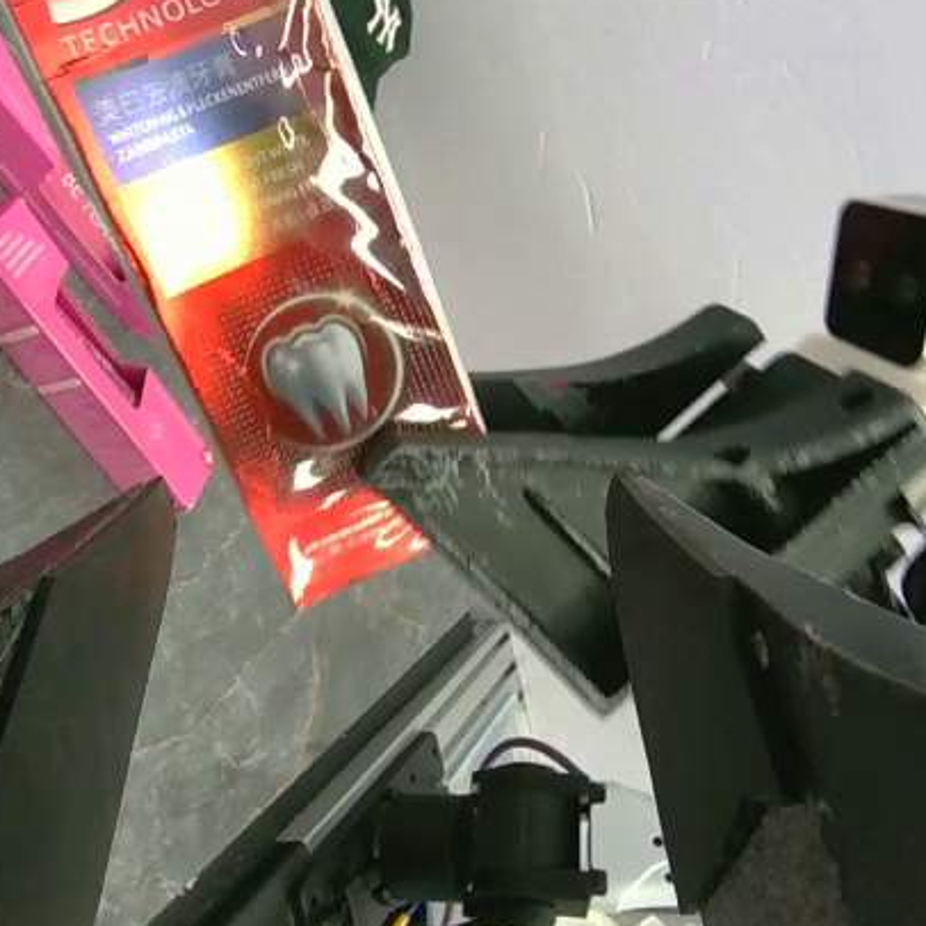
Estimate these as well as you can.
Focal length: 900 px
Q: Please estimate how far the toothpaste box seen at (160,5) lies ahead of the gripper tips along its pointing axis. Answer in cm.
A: Around 8.2cm.
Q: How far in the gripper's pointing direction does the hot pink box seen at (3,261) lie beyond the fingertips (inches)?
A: Around 7.5in.
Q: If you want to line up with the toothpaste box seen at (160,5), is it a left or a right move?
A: Left.
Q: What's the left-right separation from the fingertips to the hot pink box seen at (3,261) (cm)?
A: Left by 15.9cm.
